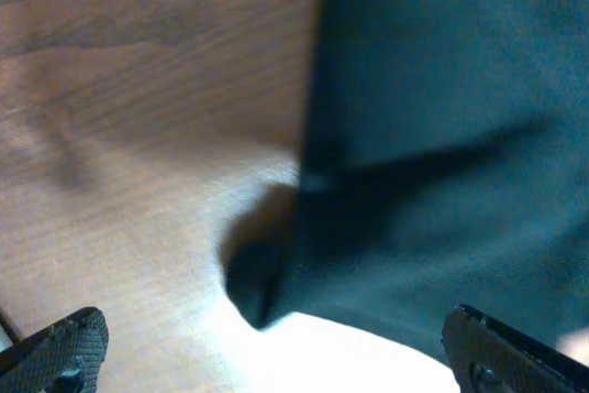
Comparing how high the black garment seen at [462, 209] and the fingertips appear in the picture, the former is higher.
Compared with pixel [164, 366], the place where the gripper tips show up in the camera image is higher.
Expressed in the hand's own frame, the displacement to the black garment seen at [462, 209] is 76 millimeters right, 5 millimeters up and 57 millimeters forward.
